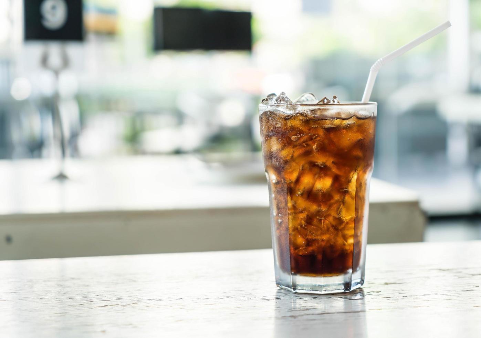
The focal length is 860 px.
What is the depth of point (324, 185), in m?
0.643
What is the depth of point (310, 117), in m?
0.633
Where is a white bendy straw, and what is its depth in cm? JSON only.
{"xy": [396, 55], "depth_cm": 64.8}
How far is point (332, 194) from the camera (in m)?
0.644
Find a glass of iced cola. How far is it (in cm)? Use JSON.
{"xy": [318, 189], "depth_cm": 64.2}
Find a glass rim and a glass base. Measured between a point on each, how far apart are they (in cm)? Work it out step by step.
Glass rim: at (327, 105), depth ~ 62.9 cm
Glass base: at (323, 283), depth ~ 63.9 cm
Difference across the image ~ 13.1 cm
Depth difference = 63.9 - 62.9 = 1.0 cm
Straight-line distance = sqrt(difference across the image**2 + depth difference**2) = sqrt(13.1**2 + 1.0**2) = 13.1 cm
